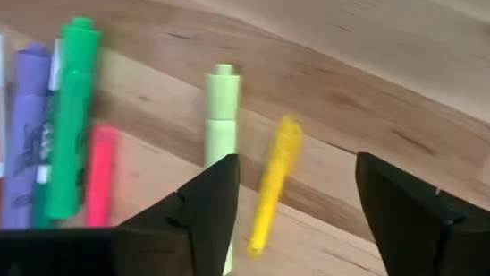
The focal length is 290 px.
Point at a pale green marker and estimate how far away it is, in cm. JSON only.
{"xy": [223, 81], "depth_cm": 15.1}
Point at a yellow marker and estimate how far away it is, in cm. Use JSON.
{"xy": [289, 133], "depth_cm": 15.8}
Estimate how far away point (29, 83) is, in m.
0.169
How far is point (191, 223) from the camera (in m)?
0.061
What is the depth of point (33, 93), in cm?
17.0
